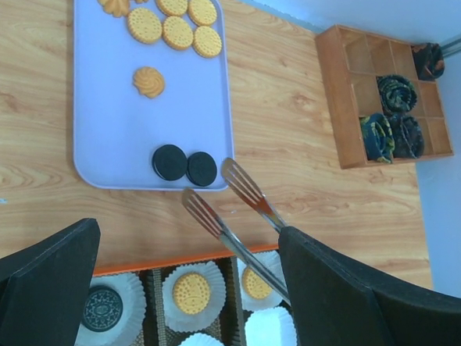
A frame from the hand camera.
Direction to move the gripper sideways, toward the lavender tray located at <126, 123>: left.
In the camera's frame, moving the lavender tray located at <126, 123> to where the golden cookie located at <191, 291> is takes 8.0 cm right, 20.5 cm down and 0.9 cm back.
